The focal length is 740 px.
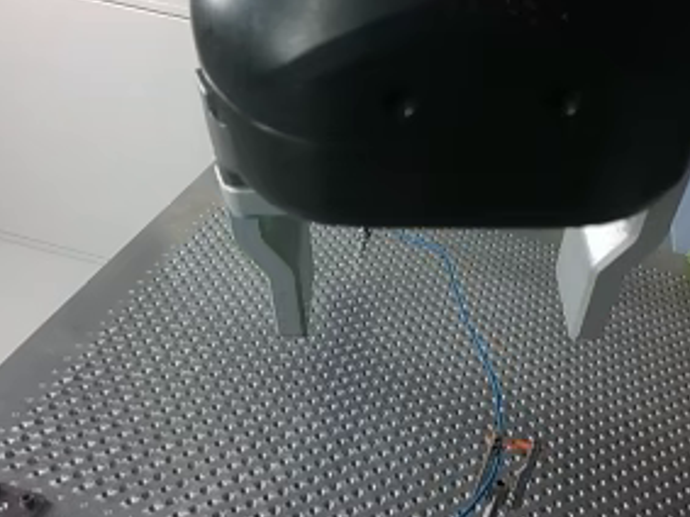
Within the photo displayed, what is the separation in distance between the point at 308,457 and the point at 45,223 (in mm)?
1538

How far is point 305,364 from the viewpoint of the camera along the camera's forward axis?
75.3 centimetres

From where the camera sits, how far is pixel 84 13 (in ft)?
5.278

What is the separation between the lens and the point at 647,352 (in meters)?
0.837

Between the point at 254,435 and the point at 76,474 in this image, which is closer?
the point at 76,474

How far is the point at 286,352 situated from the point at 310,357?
0.084 ft

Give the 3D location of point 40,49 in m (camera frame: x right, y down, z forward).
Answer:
(-0.666, -0.456, 1.687)

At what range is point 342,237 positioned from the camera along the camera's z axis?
0.968 m

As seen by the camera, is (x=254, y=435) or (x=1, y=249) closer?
(x=254, y=435)

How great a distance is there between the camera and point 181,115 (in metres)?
1.681

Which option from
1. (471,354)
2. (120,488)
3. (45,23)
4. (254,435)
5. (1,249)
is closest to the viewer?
(120,488)

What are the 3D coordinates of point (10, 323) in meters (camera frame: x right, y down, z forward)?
(-0.790, 0.154, 1.803)

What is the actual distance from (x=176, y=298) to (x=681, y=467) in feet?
1.785

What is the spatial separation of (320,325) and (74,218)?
1316 millimetres

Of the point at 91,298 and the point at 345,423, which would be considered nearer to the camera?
the point at 345,423

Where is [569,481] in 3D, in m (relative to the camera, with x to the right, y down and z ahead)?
(0.204, 0.203, 0.660)

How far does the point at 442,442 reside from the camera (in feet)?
2.243

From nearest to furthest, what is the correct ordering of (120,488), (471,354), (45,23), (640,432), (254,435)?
1. (120,488)
2. (254,435)
3. (640,432)
4. (471,354)
5. (45,23)

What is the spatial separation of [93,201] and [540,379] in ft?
4.630

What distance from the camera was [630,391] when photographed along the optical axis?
2.552 ft

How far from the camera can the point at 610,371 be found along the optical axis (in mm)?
801

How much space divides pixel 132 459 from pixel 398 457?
0.229 meters

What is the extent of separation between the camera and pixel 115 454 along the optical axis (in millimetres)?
630
